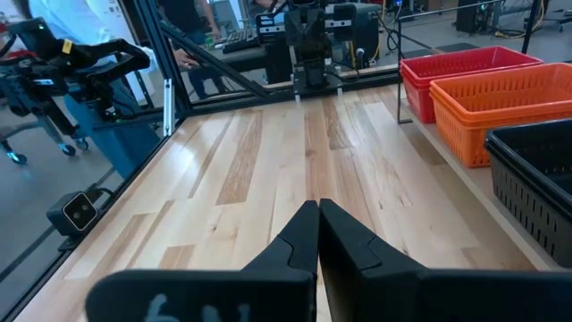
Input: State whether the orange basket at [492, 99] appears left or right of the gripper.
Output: Right.
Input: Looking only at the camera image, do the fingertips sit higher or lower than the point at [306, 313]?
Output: Higher.
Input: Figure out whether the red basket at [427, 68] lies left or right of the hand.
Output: Right.
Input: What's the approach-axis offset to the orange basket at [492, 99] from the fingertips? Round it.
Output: 27 cm.
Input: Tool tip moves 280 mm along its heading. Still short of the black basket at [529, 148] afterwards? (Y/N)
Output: N.
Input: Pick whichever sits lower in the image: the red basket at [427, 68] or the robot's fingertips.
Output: The robot's fingertips.
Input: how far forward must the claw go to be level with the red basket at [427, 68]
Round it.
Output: 38 cm.
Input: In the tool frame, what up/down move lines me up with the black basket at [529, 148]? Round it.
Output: Down: 2 cm.
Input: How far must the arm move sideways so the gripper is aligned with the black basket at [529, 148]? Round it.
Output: Right: 20 cm.
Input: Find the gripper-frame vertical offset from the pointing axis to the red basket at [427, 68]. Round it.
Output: Up: 4 cm.
